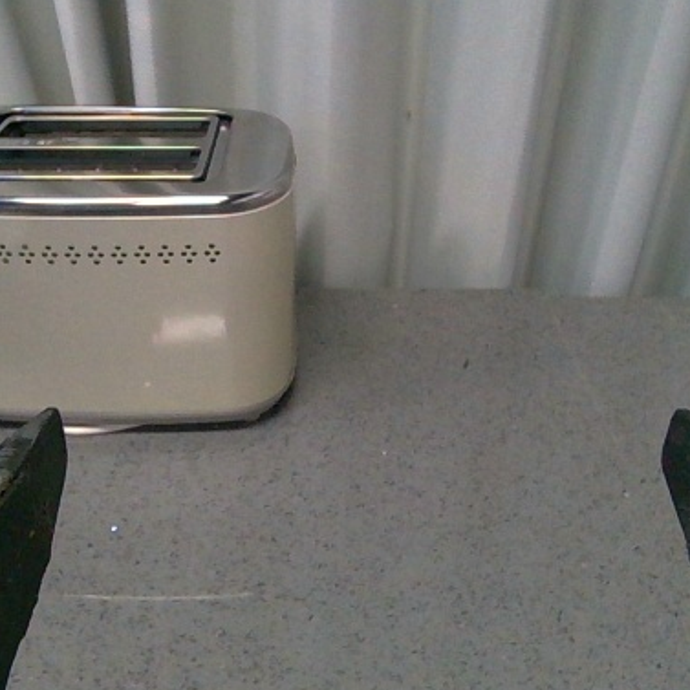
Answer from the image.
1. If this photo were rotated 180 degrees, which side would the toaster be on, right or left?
right
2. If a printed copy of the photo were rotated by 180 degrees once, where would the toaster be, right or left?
right
